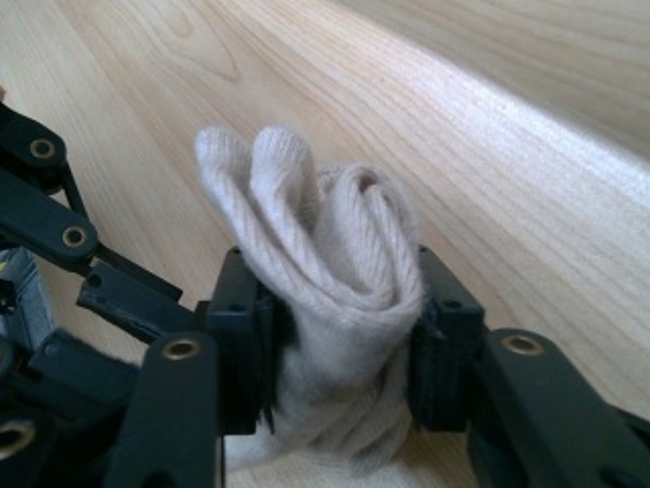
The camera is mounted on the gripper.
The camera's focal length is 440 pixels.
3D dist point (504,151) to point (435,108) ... 24 mm
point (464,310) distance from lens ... 69 mm
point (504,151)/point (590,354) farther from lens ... point (504,151)
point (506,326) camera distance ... 101 mm
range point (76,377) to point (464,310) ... 79 mm
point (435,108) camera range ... 127 mm
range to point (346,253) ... 80 mm
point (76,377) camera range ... 89 mm
